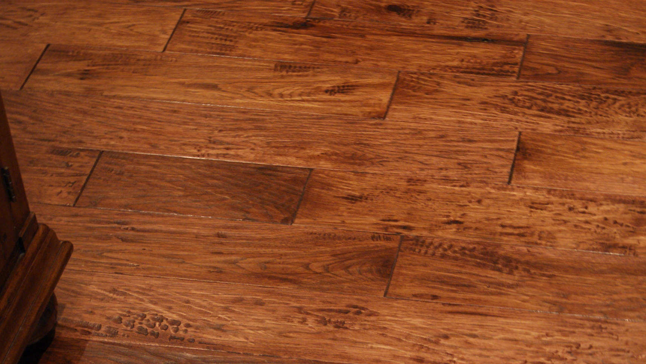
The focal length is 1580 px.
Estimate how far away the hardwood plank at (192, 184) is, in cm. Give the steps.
Endpoints: (89, 178), (301, 195)
Real span ≈ 30.5 cm
Span in pixels = √((301 - 89)² + (195 - 178)²) = 213 px
Depth = focal length × real span / span in pixels = 1580 × 30.5 / 213 = 226.2 cm
